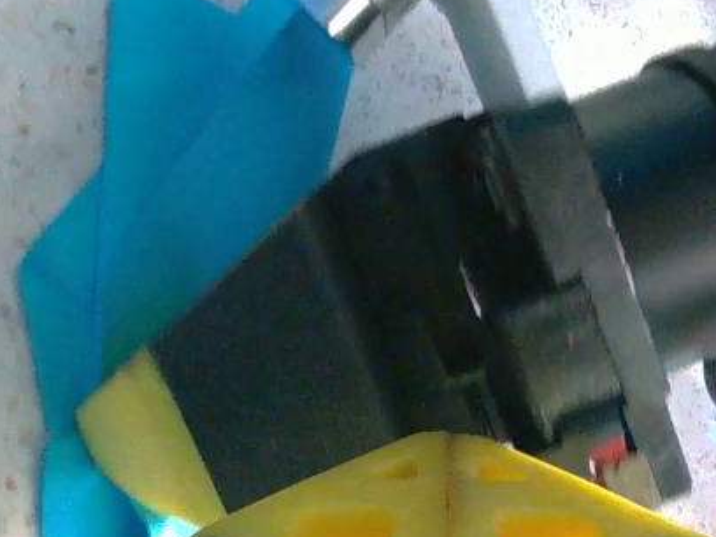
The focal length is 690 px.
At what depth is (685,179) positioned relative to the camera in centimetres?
10.4

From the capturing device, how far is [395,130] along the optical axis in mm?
210

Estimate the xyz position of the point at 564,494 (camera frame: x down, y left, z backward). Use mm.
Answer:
(24, -22, -73)

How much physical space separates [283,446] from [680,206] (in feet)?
0.245

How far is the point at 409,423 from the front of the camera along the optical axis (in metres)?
0.117

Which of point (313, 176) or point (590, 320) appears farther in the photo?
point (313, 176)

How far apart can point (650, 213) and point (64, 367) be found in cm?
11.6

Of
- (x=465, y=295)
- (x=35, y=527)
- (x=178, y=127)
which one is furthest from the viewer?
(x=178, y=127)

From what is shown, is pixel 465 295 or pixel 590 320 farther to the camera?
pixel 465 295

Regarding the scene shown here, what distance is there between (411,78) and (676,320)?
137 millimetres

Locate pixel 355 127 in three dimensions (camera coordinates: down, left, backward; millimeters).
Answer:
(-42, 0, -201)

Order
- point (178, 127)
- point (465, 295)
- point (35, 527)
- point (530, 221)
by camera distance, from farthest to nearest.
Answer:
point (178, 127) > point (35, 527) > point (465, 295) > point (530, 221)

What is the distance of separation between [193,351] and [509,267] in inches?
2.08

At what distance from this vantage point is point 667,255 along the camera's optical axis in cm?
10.3

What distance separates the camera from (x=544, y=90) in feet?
0.326

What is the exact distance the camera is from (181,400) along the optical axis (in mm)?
116

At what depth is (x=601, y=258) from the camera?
0.082 m

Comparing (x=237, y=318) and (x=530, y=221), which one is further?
(x=237, y=318)

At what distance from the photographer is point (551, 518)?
70 millimetres

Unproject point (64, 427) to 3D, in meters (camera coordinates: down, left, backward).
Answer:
(0.031, 0.057, -0.143)

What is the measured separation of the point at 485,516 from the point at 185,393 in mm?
62

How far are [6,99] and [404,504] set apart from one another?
0.123 m

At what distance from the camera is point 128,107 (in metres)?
0.161
